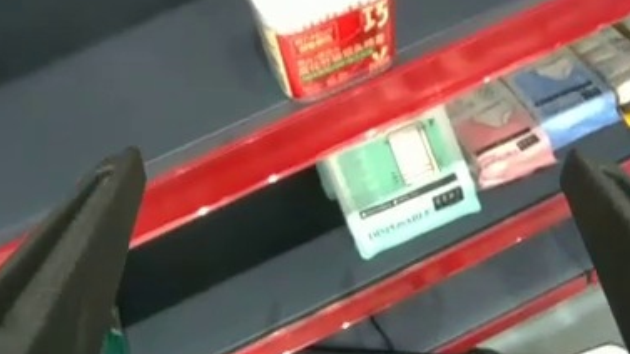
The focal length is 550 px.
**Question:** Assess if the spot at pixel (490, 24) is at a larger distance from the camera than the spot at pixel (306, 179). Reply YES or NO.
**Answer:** NO

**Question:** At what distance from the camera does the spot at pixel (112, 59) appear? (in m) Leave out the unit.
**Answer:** 0.416

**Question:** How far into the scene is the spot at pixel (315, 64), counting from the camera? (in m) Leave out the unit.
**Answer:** 0.336

